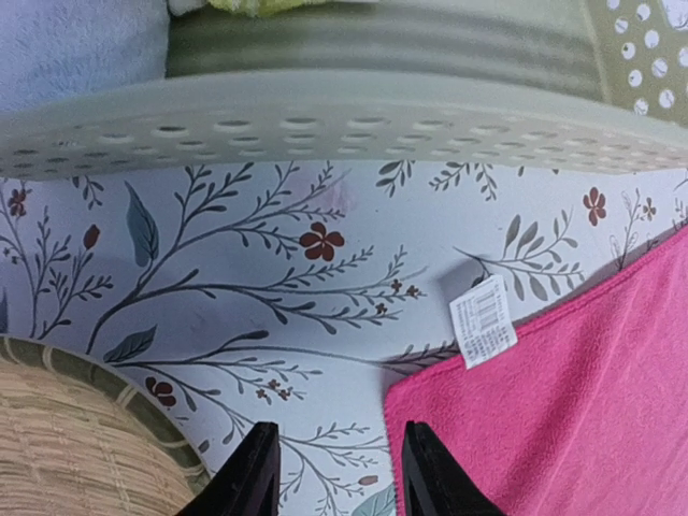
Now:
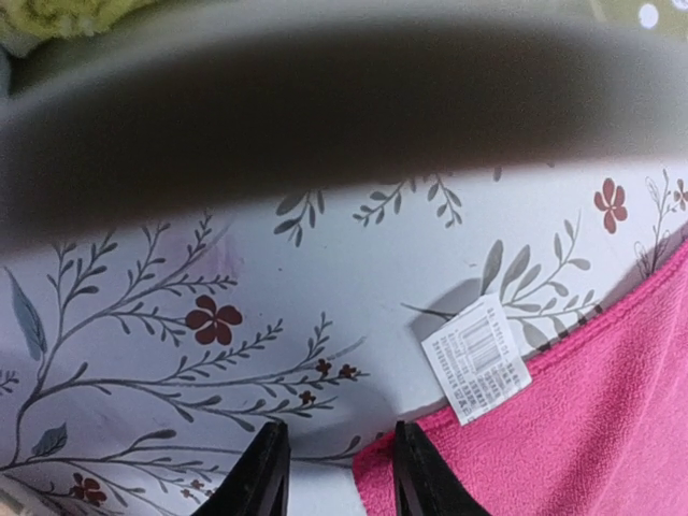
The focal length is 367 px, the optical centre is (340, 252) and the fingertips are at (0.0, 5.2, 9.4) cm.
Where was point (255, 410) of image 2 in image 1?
[340, 315]
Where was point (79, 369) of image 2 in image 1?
[188, 274]
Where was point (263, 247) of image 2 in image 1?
[367, 194]
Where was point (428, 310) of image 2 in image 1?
[470, 254]
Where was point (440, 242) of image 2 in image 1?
[481, 210]
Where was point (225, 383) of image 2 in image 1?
[321, 291]
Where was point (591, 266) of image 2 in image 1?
[578, 245]
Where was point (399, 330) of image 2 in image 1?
[450, 265]
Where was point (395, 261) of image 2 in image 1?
[452, 217]
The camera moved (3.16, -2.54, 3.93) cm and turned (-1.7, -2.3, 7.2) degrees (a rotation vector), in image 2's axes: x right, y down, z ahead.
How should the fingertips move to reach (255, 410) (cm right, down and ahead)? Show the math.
Match in image 1: (340, 315)
Lens distortion: significant, but it mostly cancels in the depth
With the camera's turn undone = (340, 315) rotated by (1.7, 2.3, -7.2) degrees = (362, 303)
Disparity in x = 362 - 255 = 107 px
Pixels from centre = 362 - 340 = 22 px
Depth = (focal length * move right - pixels from centre * move ahead) / disparity = (367 * 3.16 - 22 * 3.93) / 107 = (1159.72 - 86.46) / 107 = 1073.26 / 107 = 10.0 cm
Right of the camera ≈ -2.5 cm
Down from the camera ≈ 4.7 cm
From the fingertips = (right, down, depth) - fingertips = (-2.5, 4.7, 10.0) - (0.0, 5.2, 9.4) = (-2.5, -0.5, 0.6) cm
Between the fingers? maybe
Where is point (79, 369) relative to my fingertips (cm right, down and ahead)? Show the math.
Match in image 1: (188, 274)
Lens distortion: too large to triangulate
Depth ≈ 9.1 cm
Right of the camera ≈ -8.2 cm
Down from the camera ≈ 3.6 cm
From the fingertips = (right, down, depth) - fingertips = (-8.2, 3.6, 9.1) - (0.0, 5.2, 9.4) = (-8.2, -1.6, -0.3) cm
Between the fingers? no
